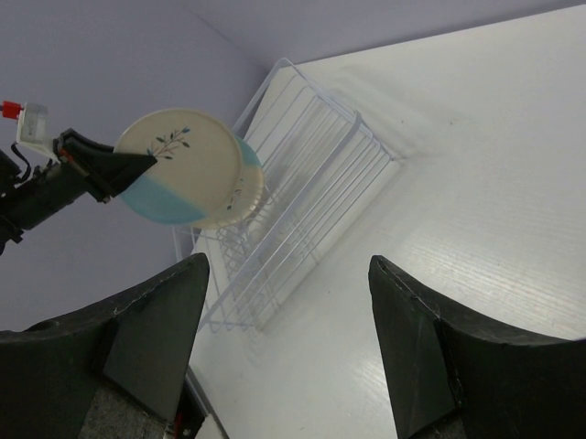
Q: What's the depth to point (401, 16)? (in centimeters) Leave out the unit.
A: 52.2
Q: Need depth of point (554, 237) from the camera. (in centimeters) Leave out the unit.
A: 32.7
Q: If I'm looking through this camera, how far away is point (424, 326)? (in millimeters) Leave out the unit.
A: 81
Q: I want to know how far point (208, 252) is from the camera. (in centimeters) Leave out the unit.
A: 84.0
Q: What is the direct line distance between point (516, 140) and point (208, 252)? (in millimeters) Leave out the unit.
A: 661
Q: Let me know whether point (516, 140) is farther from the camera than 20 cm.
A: Yes
